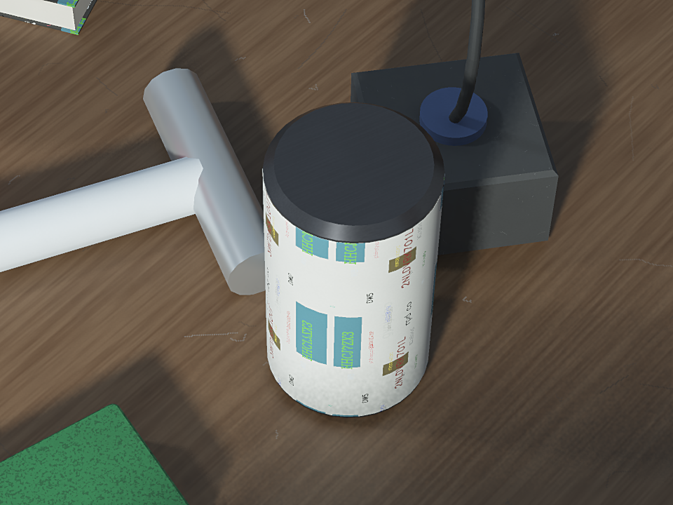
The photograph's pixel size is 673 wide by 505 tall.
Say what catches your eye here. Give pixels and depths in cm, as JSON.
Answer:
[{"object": "can", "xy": [350, 256], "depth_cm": 69.8}]

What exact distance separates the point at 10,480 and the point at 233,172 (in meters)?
0.17

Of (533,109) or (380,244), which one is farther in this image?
(533,109)

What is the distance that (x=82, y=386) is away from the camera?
2.605 ft

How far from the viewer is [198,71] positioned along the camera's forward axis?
0.90 meters

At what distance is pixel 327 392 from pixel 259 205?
9.8 cm

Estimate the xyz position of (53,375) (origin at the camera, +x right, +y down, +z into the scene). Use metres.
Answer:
(-0.115, 0.050, 0.797)

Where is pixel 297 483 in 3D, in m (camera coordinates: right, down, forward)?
(-0.015, 0.090, 0.767)

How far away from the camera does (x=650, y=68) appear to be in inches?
35.65

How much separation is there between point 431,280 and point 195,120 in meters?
0.16

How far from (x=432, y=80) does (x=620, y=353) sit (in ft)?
0.46

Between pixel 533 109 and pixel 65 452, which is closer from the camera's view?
pixel 65 452

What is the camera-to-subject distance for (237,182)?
0.83 metres

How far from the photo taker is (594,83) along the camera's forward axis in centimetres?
89.9

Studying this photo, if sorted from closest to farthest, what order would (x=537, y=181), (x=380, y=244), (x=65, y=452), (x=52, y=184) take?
1. (x=380, y=244)
2. (x=65, y=452)
3. (x=537, y=181)
4. (x=52, y=184)

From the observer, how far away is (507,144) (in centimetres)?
81.4

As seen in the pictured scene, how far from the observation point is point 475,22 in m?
0.75

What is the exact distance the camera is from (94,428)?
75.3 cm
